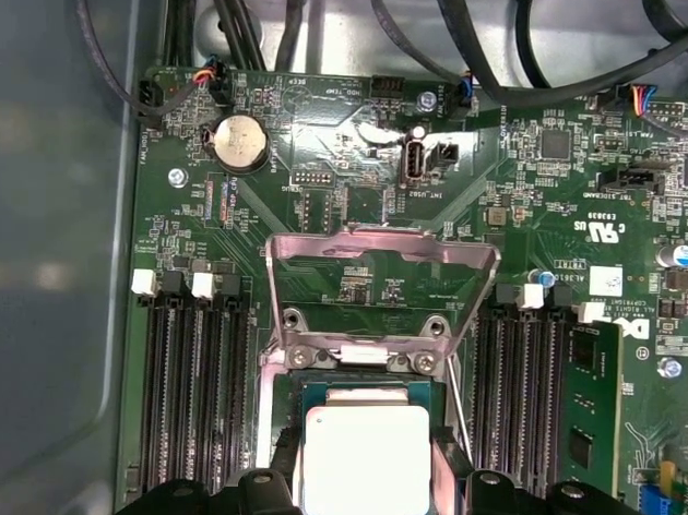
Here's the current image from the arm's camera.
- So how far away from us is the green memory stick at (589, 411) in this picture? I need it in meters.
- About 0.148 m.
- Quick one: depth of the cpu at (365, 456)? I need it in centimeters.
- About 14.5 cm.
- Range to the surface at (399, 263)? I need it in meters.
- About 0.169 m.
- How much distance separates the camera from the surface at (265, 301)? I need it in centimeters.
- About 16.7 cm.
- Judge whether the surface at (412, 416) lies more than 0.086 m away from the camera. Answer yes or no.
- Yes.
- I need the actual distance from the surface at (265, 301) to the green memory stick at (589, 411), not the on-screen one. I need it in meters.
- About 0.122 m.
